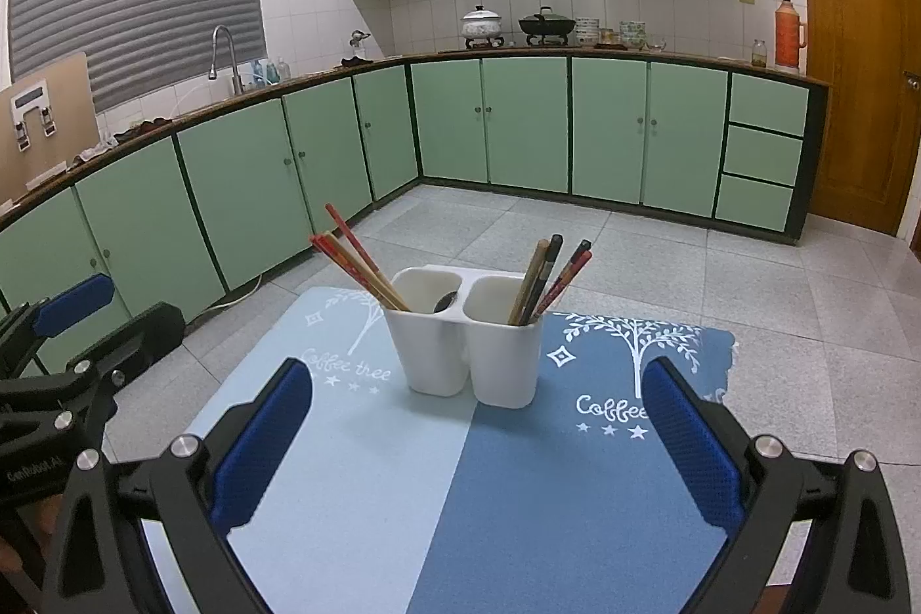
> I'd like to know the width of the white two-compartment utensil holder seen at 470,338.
143 millimetres
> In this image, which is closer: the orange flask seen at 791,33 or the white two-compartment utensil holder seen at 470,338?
the white two-compartment utensil holder
